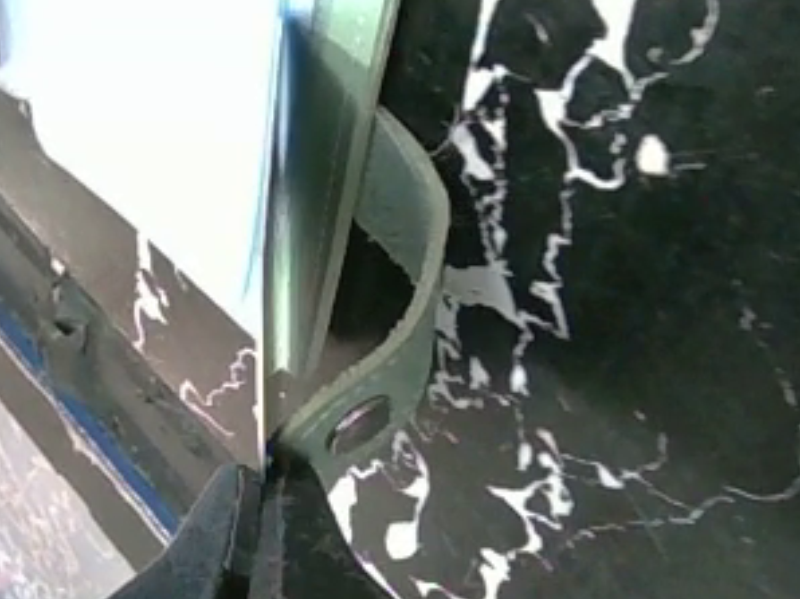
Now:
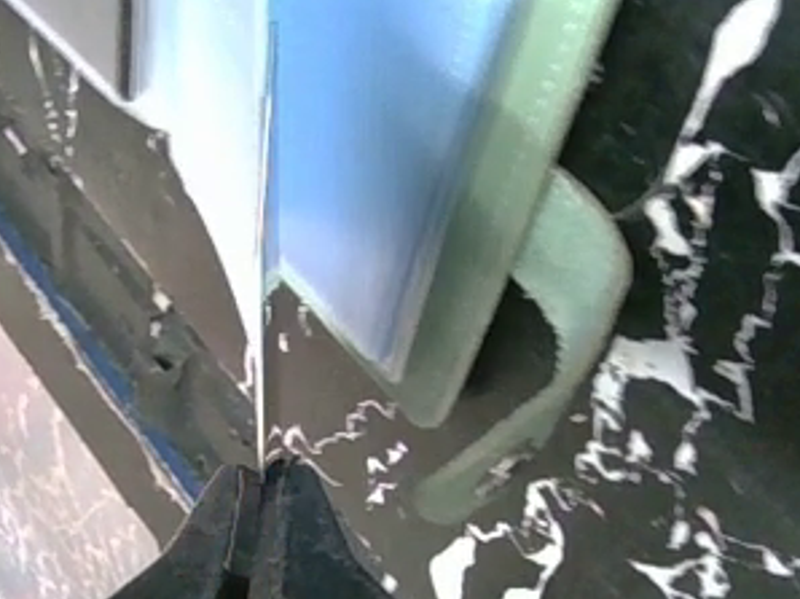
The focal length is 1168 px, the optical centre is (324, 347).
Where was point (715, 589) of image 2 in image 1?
[562, 507]
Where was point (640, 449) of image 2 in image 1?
[480, 376]
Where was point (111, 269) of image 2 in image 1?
[10, 239]
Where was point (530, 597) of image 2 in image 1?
[409, 530]
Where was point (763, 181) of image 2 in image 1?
[545, 100]
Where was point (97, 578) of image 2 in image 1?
[44, 548]
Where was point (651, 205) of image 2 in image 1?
[455, 133]
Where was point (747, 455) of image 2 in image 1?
[569, 372]
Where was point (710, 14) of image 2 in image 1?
out of view
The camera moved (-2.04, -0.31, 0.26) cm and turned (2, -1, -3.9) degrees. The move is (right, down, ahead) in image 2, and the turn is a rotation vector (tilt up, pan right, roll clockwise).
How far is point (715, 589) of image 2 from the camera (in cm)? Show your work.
Match in image 1: (562, 507)
Lens distortion: small
With the camera's turn undone = (562, 507) rotated by (-2, 1, 3.9) degrees = (572, 566)
Shift in x = 572 - 715 = -143 px
Pixels from centre = 572 - 324 = 248 px
Depth = (focal length * move right - pixels from centre * move ahead) / shift = (1168 * (-2.04) - 248 * 0.26) / (-143) = (-2382.72 - 64.48) / (-143) = -2447.2 / (-143) = 17.1 cm
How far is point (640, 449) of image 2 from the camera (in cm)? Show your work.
Match in image 1: (480, 376)
Lens distortion: small
With the camera's turn undone = (480, 376) rotated by (-2, 1, 3.9) degrees = (497, 428)
Shift in x = 497 - 640 = -143 px
Pixels from centre = 497 - 324 = 173 px
Depth = (focal length * move right - pixels from centre * move ahead) / shift = (1168 * (-2.04) - 173 * 0.26) / (-143) = (-2382.72 - 44.98) / (-143) = -2427.7 / (-143) = 17.0 cm
